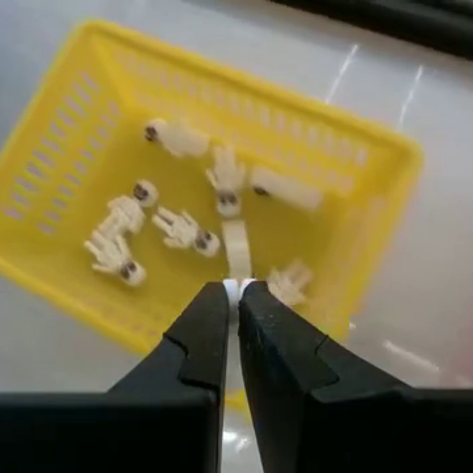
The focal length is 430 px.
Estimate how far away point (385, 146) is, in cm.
15.9
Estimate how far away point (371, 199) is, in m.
0.172
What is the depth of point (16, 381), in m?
0.216
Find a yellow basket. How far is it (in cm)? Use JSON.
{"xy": [125, 79], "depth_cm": 20.9}
